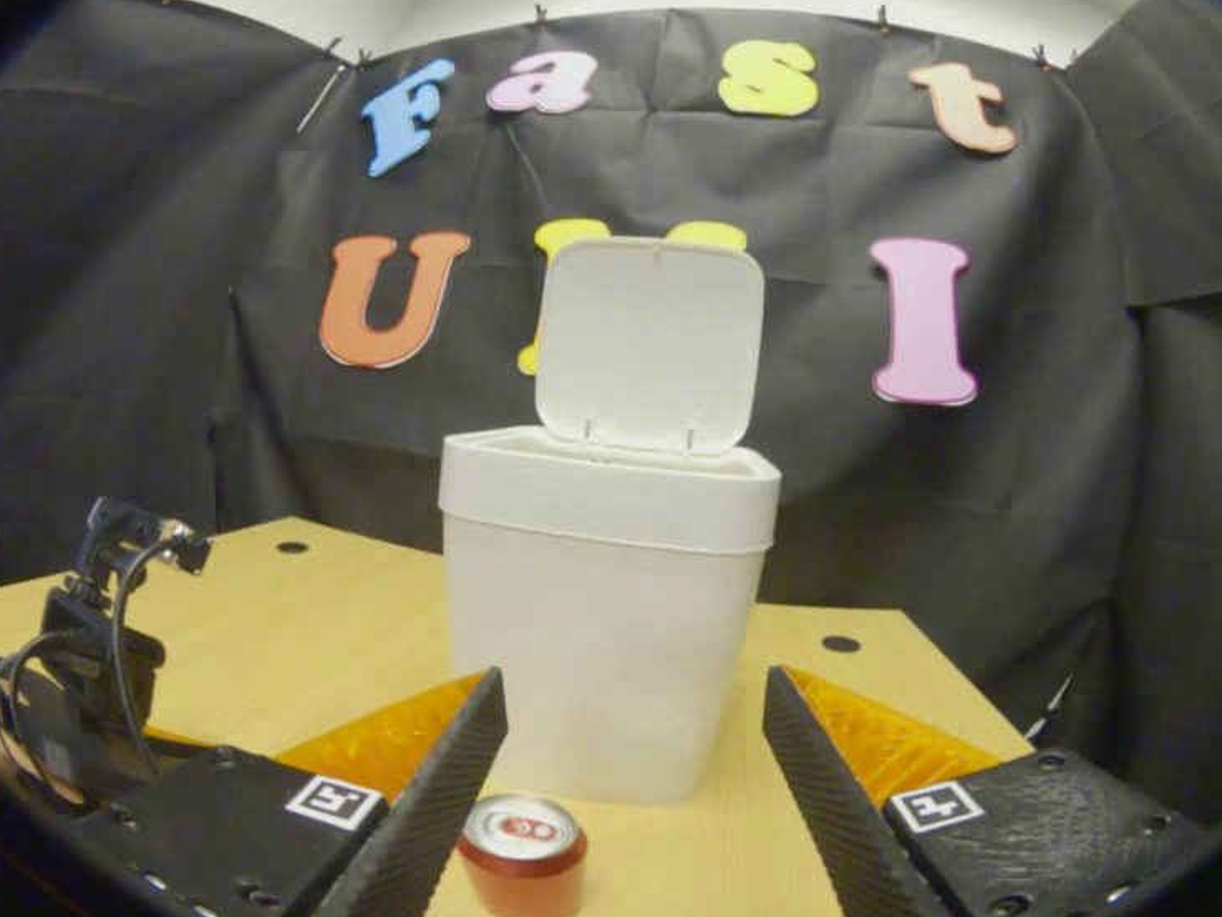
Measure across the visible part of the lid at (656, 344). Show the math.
True span ≈ 19.4 cm
Endpoints: (539, 332), (759, 355)
Span in pixels = sqrt((759 - 539)^2 + (355 - 332)^2) = 221 px
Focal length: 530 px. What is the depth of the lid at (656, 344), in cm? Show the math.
Depth = focal length * true span / span in pixels = 530 * 19.4 / 221 = 46.5 cm
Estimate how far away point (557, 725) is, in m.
0.293
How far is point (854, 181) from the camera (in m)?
0.738
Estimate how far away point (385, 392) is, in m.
0.873
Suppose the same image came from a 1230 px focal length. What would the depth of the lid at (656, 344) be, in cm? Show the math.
Depth = focal length * true span / span in pixels = 1230 * 19.4 / 221 = 108.0 cm
